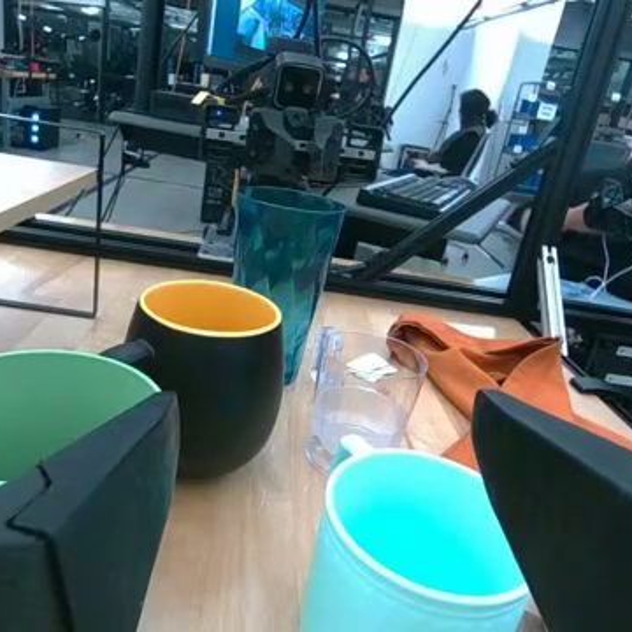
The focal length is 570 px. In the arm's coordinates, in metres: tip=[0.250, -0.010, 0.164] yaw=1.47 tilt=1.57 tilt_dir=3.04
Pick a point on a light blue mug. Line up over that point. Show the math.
Light blue mug: pixel (388, 585)
Where the gripper would land: below the image
Error right in the image ≈ 0.041 m
Error up in the image ≈ 0.052 m
Image right, in the arm's axes = (cos(yaw), sin(yaw)) = (cos(1.47), sin(1.47)) = (0.101, 0.995)
Image up, in the arm's axes = (-sin(yaw), cos(yaw)) = (-0.995, 0.101)
Move = error right × image right + error up × image up = 0.041 × (0.101, 0.995) + 0.052 × (-0.995, 0.101) = (-0.048, 0.046) m
Goal = tip + move = (0.250, -0.010) + (-0.048, 0.046) = (0.202, 0.036) m
Length of the move = √((-0.048)² + 0.046²) = 0.066 m
Lined up before the move (within 0.02 m)? 0.066 ≥ 0.02, so no
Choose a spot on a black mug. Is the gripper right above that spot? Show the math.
Black mug: pixel (206, 315)
Where the gripper would land: below the image
Error right in the image ≈ -0.048 m
Error up in the image ≈ 0.264 m
Image right, in the arm's axes = (cos(yaw), sin(yaw)) = (cos(1.47), sin(1.47)) = (0.101, 0.995)
Image up, in the arm's axes = (-sin(yaw), cos(yaw)) = (-0.995, 0.101)
Move = error right × image right + error up × image up = -0.048 × (0.101, 0.995) + 0.264 × (-0.995, 0.101) = (-0.268, -0.021) m
Goal = tip + move = (0.250, -0.010) + (-0.268, -0.021) = (-0.018, -0.031) m
Length of the move = √((-0.268)² + (-0.021)²) = 0.269 m
Lined up (within 0.02 m)? 0.269 ≥ 0.02, so no
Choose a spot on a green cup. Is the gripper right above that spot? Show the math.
Green cup: pixel (11, 404)
Where the gripper would land: below the image
Error right in the image ≈ -0.107 m
Error up in the image ≈ 0.102 m
Image right, in the arm's axes = (cos(yaw), sin(yaw)) = (cos(1.47), sin(1.47)) = (0.101, 0.995)
Image up, in the arm's axes = (-sin(yaw), cos(yaw)) = (-0.995, 0.101)
Move = error right × image right + error up × image up = -0.107 × (0.101, 0.995) + 0.102 × (-0.995, 0.101) = (-0.112, -0.096) m
Goal = tip + move = (0.250, -0.010) + (-0.112, -0.096) = (0.138, -0.106) m
Length of the move = √((-0.112)² + (-0.096)²) = 0.148 m
Lined up (within 0.02 m)? 0.148 ≥ 0.02, so no
